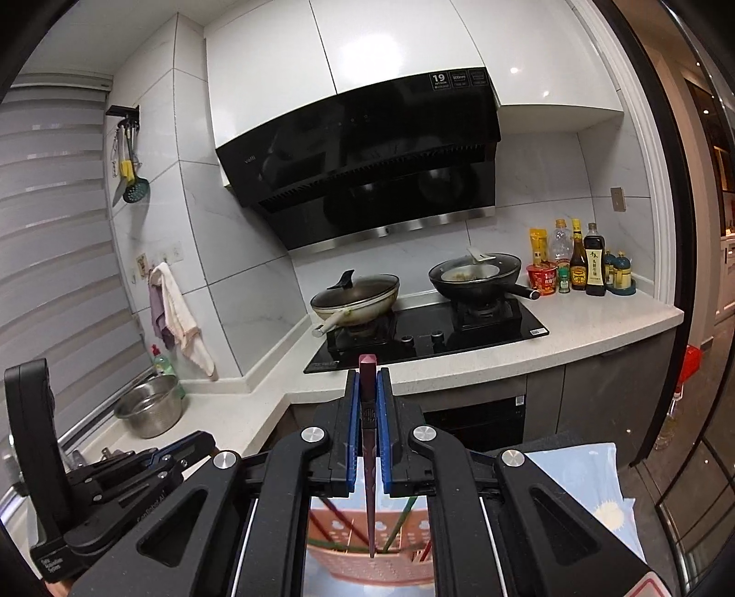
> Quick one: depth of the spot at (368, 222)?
In camera coordinates, the spot at (368, 222) has a depth of 1.089 m.
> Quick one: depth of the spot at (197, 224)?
In camera coordinates, the spot at (197, 224) has a depth of 0.706 m.
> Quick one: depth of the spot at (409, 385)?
In camera coordinates, the spot at (409, 385) has a depth of 0.704 m.
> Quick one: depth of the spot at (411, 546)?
In camera coordinates, the spot at (411, 546) has a depth of 0.276 m.
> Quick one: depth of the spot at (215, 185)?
In camera coordinates, the spot at (215, 185) has a depth of 0.794 m.
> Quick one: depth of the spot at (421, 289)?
In camera coordinates, the spot at (421, 289) has a depth of 1.231 m.
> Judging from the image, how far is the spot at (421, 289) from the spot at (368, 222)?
The direct distance between the spot at (421, 289) and the spot at (368, 222) works out to 0.374 m.
